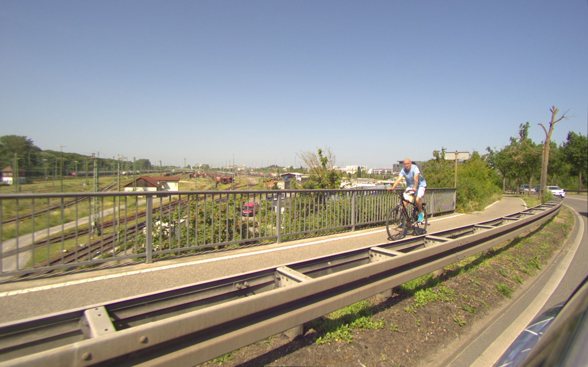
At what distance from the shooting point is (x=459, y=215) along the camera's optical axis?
11.2 meters

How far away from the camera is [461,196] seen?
42.7ft

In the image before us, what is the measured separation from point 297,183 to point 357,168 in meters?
3.35

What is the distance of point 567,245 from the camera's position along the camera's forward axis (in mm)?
7168

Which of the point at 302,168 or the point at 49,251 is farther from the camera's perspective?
the point at 49,251

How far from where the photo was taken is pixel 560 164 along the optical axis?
6083 cm

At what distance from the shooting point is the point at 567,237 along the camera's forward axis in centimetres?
811

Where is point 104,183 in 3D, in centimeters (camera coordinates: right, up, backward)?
(-2637, -41, -4316)

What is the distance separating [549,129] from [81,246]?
1804 inches

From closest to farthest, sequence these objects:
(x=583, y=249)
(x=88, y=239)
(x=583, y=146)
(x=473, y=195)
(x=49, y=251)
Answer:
(x=583, y=249)
(x=473, y=195)
(x=49, y=251)
(x=88, y=239)
(x=583, y=146)

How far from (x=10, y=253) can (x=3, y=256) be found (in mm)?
1438

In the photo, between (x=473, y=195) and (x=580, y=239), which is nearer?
(x=580, y=239)

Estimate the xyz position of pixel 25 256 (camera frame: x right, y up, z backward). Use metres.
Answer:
(-27.85, -7.74, -31.96)

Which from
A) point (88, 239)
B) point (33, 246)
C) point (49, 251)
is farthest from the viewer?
point (88, 239)

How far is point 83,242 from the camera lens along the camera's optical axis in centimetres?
3869

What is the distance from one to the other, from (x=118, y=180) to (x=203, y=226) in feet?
114

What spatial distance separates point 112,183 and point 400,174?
145 feet

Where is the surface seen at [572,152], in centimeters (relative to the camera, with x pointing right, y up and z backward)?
(4636, 430, -4988)

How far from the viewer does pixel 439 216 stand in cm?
1089

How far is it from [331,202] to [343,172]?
763cm

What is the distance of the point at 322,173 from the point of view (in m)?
14.7

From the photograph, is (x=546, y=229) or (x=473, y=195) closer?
(x=546, y=229)

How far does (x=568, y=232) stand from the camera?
890 centimetres
